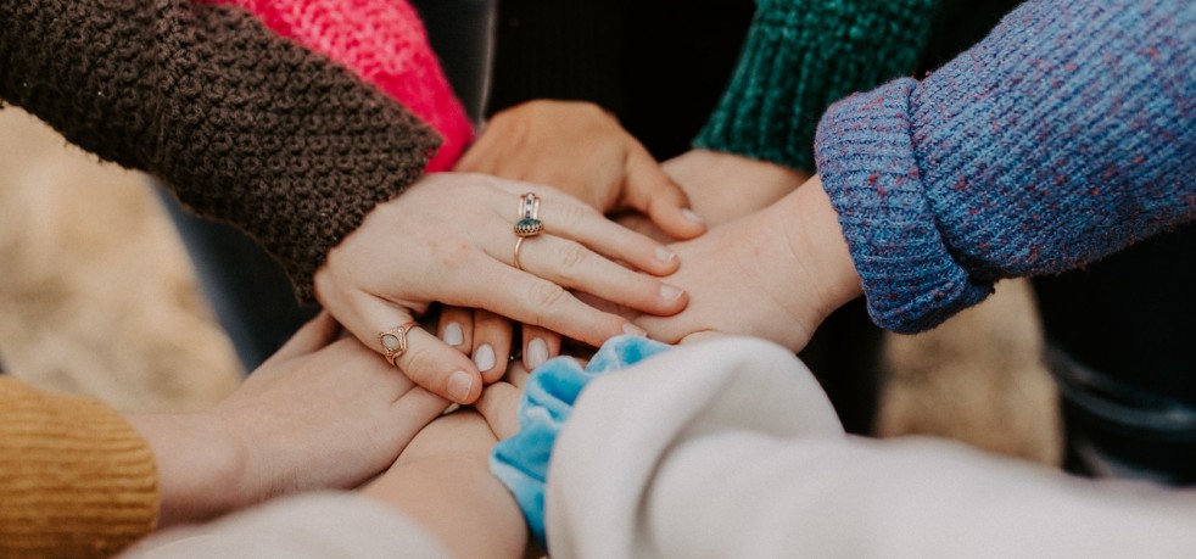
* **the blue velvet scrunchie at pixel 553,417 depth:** 51 cm
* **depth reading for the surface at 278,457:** 56 cm
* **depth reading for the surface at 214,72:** 58 cm
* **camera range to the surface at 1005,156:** 50 cm
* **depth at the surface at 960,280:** 53 cm
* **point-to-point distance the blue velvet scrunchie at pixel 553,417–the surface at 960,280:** 19 cm
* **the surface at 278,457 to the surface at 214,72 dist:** 19 cm
